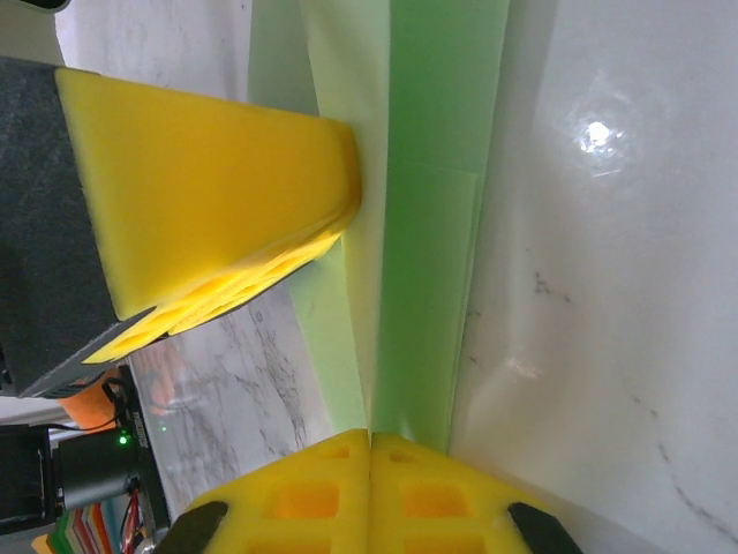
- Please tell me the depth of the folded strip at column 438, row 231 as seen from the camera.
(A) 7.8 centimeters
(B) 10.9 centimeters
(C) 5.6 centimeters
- (A)
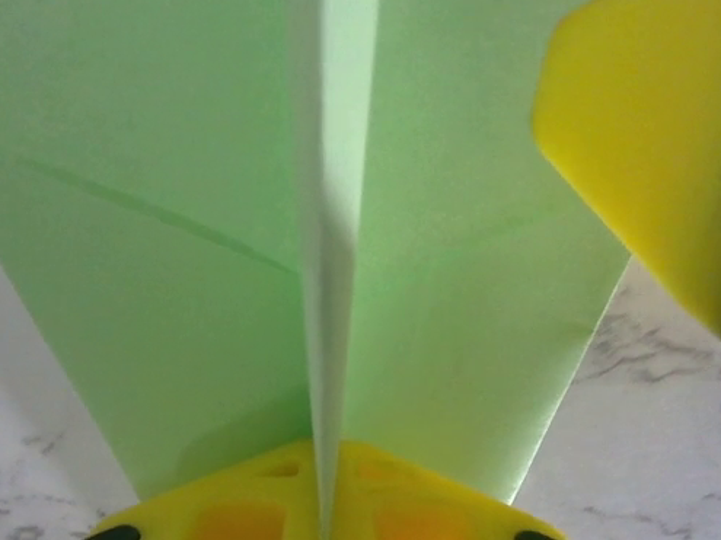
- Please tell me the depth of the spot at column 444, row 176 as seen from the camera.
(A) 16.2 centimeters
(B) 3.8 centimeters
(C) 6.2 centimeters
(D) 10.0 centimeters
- (D)
